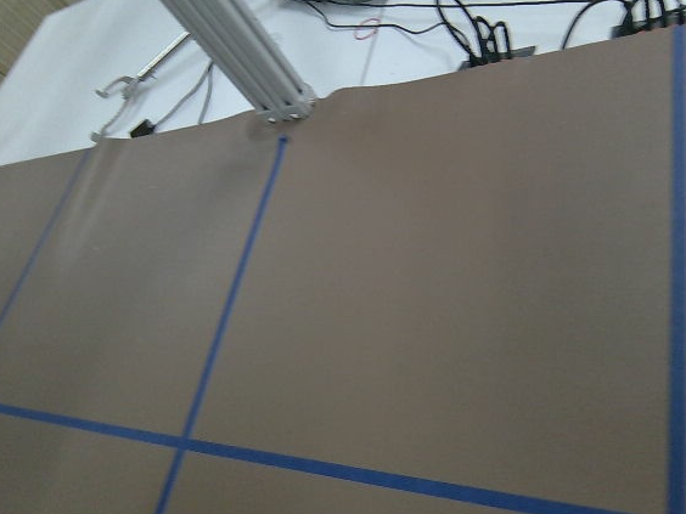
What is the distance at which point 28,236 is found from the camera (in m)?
0.836

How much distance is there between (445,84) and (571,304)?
10.89 inches

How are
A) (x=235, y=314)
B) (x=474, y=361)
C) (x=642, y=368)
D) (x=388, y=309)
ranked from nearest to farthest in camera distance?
(x=642, y=368)
(x=474, y=361)
(x=388, y=309)
(x=235, y=314)

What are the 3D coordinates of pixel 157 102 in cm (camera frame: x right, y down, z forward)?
(-34.6, -28.9, 104.9)

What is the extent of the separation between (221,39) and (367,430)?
0.407 meters

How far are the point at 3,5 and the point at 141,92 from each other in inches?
52.48

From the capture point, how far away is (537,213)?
0.456 m

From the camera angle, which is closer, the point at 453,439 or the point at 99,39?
the point at 453,439

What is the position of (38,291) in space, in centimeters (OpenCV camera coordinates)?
(-40.5, 4.5, 75.3)

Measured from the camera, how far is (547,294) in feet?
1.378

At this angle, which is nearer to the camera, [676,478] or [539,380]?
[676,478]

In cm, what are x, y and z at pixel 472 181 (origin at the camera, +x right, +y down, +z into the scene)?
(11.7, -6.8, 50.2)

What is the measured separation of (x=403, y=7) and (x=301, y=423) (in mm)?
645

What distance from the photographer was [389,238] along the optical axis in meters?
0.516

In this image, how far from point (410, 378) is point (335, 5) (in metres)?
0.711

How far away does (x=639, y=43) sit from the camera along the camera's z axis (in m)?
0.486

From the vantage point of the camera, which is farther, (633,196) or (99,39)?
(99,39)

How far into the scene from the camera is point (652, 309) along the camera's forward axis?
0.380 meters

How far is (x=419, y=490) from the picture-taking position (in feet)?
1.310

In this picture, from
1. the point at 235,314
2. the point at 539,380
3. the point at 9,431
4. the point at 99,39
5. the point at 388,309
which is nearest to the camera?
the point at 539,380

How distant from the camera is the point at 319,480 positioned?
17.28 inches

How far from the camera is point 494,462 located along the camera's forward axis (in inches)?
15.11

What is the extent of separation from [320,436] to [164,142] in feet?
1.644
